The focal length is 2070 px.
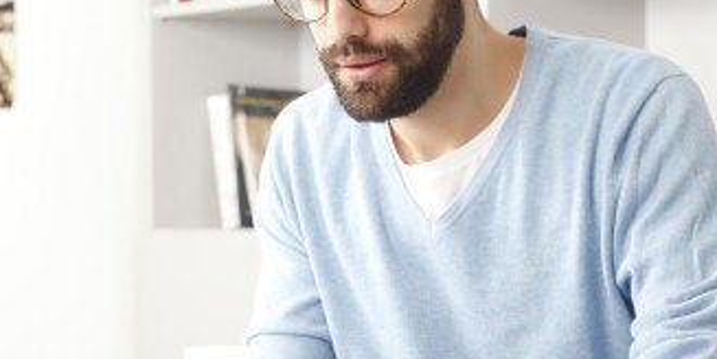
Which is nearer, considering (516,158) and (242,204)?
(516,158)

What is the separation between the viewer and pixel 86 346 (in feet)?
13.4

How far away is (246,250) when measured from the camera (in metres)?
3.84

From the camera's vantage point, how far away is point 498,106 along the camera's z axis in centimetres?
186

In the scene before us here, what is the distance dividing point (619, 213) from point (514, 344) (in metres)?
0.16

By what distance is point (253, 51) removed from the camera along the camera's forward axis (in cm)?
416

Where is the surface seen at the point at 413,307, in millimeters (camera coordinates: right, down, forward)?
(49, 115, 1864)

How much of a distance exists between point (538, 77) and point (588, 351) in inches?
9.7

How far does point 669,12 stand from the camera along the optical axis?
3.51 metres

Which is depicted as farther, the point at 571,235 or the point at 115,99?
the point at 115,99

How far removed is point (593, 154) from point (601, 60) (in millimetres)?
99

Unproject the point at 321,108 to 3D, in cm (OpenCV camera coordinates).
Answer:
(-4, -7, 198)

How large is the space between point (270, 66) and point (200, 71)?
15 cm

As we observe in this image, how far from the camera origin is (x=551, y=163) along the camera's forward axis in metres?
1.80

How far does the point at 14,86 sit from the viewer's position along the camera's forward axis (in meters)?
3.93

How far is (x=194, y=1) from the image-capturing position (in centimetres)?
399

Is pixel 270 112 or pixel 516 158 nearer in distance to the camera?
pixel 516 158

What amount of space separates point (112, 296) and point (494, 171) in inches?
94.6

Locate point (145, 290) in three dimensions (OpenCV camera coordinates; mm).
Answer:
(-419, 218, 4078)

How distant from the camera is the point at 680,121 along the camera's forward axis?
5.64 feet

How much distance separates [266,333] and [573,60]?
382mm
